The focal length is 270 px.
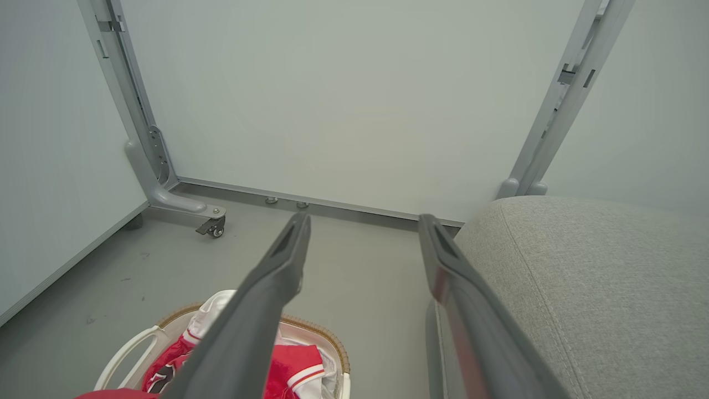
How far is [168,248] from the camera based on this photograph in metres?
0.712

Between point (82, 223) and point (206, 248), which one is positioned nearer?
point (82, 223)

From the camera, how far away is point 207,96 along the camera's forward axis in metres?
0.682

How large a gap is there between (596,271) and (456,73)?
1.485ft

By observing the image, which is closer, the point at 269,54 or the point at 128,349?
the point at 128,349

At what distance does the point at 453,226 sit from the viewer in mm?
785

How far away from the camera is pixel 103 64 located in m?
0.544

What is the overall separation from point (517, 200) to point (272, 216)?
66.8cm

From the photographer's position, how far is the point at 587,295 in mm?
257

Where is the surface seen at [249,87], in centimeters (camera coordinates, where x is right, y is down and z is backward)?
(-25.3, -27.0, -65.4)

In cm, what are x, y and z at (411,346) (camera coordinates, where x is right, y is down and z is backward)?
(11.7, 30.2, -54.7)

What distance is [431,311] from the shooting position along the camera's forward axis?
61.6 cm

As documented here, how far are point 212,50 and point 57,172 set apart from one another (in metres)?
0.401

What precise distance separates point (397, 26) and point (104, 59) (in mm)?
618

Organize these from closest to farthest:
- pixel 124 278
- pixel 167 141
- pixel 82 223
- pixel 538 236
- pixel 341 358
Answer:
1. pixel 538 236
2. pixel 341 358
3. pixel 82 223
4. pixel 124 278
5. pixel 167 141

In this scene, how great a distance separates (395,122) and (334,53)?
8.09 inches

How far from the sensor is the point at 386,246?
0.780 meters

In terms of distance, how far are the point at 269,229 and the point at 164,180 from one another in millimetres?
367

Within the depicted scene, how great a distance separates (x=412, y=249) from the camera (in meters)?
0.776

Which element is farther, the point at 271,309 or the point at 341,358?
the point at 341,358

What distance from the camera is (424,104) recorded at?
0.614 m

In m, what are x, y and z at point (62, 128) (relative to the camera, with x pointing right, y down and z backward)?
(-0.560, -0.134, -0.491)

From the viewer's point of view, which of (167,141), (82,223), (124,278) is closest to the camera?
(82,223)
